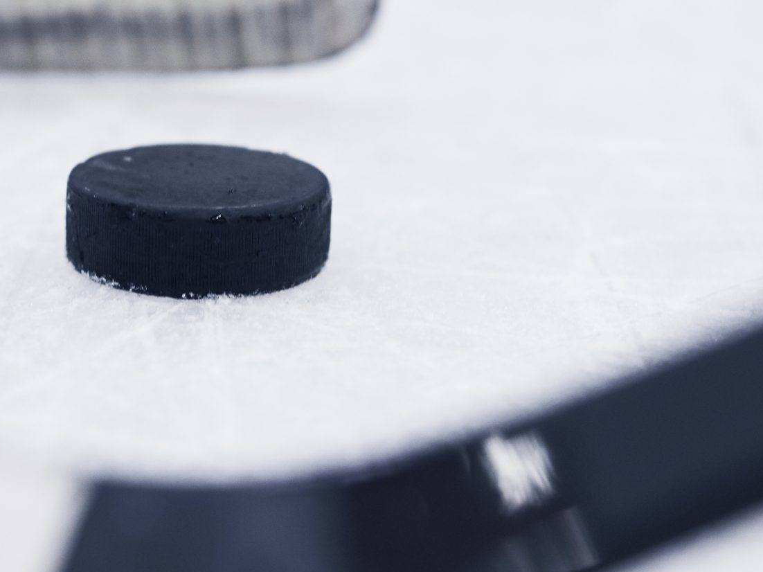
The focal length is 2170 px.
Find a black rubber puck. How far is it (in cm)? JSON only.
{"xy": [197, 221], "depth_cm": 61.7}
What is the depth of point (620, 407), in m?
0.419
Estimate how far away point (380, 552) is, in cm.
42.0
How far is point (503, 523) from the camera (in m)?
0.424
